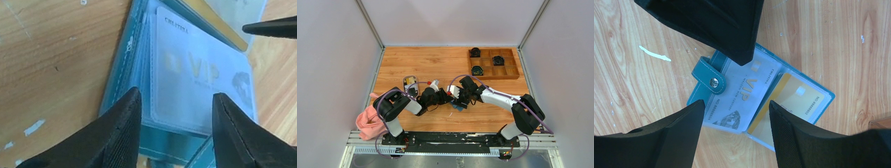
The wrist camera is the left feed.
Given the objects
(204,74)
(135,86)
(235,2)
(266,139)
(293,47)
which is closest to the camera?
(266,139)

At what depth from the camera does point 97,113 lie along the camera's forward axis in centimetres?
16.3

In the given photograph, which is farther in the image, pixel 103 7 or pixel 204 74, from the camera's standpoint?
pixel 204 74

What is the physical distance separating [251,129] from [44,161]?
5.5 centimetres

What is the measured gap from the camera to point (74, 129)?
0.15 m

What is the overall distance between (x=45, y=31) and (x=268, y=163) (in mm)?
98

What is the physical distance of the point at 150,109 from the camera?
15.9 centimetres

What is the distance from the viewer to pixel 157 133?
0.18 m

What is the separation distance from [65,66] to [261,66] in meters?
0.18

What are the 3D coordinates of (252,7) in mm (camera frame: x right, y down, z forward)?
(68, -49, 227)

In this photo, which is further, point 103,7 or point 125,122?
point 103,7

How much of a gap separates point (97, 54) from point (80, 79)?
0.56 inches

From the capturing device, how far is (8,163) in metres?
0.14

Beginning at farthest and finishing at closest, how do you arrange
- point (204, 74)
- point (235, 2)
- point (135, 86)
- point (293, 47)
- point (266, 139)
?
point (293, 47) → point (235, 2) → point (204, 74) → point (135, 86) → point (266, 139)

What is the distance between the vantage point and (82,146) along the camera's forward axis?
0.09 metres

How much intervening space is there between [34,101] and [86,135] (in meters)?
0.05

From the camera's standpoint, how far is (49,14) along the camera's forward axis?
0.466 ft

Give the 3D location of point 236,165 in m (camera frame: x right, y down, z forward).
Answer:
(0.022, 0.020, 0.089)

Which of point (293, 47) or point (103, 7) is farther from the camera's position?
point (293, 47)

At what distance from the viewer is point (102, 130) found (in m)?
0.10

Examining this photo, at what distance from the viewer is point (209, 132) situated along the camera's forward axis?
183mm

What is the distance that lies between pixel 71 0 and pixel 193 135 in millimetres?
84

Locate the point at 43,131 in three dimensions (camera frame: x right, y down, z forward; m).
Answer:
(-0.039, 0.018, 0.143)
